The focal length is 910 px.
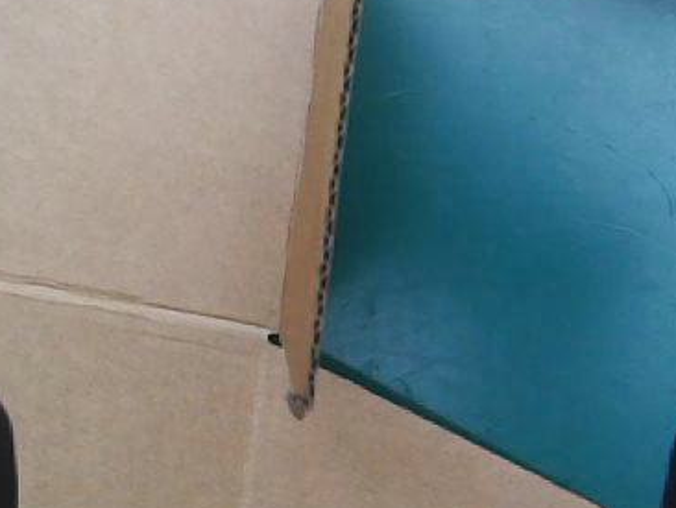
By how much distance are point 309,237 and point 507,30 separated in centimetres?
6.8

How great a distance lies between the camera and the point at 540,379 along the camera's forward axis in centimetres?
22.2

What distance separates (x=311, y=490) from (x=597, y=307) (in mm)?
85

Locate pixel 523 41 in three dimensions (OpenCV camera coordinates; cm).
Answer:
(4.3, -4.9, 21.0)

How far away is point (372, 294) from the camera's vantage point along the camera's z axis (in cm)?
22.5

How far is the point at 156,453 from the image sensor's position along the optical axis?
240mm

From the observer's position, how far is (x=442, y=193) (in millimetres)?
219

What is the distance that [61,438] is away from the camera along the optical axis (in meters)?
0.244

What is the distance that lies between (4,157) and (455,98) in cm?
11.6

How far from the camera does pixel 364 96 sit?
0.219 meters

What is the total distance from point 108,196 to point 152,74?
3.3 centimetres

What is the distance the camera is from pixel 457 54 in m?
0.213

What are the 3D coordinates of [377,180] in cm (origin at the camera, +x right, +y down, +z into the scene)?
(1.0, -1.8, 22.1)

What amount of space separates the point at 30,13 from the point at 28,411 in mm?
103

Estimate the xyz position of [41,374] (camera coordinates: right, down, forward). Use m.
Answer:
(-0.078, 0.032, 0.242)

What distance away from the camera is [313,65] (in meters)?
0.219

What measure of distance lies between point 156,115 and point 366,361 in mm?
81

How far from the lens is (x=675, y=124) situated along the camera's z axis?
0.682 ft
